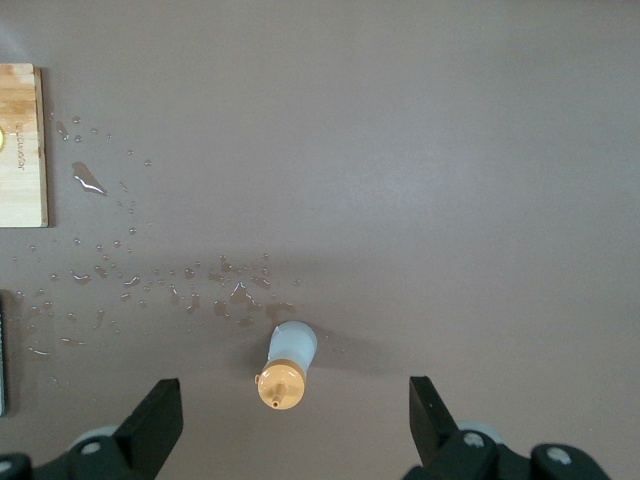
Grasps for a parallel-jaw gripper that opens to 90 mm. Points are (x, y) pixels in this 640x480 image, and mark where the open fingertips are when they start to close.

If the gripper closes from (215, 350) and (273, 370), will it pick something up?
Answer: No

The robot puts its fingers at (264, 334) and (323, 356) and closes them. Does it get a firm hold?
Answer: No

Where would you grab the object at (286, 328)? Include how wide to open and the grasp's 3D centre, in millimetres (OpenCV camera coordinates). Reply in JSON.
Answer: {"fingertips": [[254, 366], [314, 385]], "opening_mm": 74, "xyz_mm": [-45, 157, 452]}

